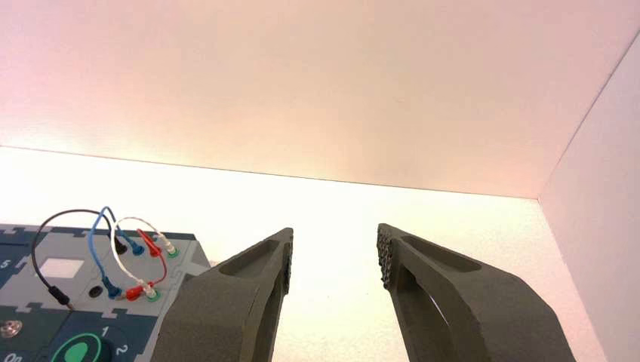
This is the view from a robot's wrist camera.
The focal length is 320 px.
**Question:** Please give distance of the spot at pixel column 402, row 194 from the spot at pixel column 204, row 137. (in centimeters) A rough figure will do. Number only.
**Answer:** 38

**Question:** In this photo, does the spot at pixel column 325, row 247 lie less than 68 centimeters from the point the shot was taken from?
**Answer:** Yes.

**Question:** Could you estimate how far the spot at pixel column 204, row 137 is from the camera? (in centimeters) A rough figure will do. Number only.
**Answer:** 60

